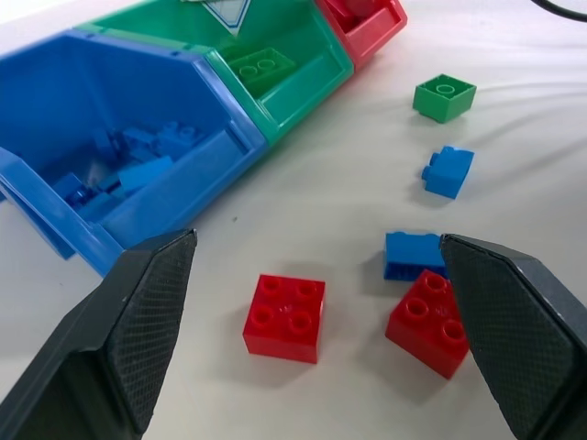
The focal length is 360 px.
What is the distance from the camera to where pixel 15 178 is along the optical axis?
0.16 meters

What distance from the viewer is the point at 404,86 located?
1.067 feet

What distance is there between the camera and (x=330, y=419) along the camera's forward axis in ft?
0.46

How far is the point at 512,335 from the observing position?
72mm

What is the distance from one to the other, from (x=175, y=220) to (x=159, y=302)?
4.50 inches

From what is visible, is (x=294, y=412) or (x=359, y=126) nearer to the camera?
(x=294, y=412)

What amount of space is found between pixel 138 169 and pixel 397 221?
0.516 feet

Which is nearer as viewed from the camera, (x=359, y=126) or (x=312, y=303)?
(x=312, y=303)

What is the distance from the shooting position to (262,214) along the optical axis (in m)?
0.23

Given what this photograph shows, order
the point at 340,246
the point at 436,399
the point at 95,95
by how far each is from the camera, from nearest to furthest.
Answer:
the point at 436,399 < the point at 340,246 < the point at 95,95

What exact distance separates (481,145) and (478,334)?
0.21m

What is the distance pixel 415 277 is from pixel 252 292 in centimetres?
8.3

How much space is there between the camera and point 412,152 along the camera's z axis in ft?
0.85

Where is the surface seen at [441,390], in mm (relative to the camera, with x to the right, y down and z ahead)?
(60, 68, 144)

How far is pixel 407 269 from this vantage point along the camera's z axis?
0.18m

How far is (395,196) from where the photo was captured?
22.9 cm

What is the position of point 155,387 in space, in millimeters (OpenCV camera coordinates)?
(-28, 34, 74)

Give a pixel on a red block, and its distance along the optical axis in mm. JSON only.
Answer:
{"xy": [285, 318], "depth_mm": 154}
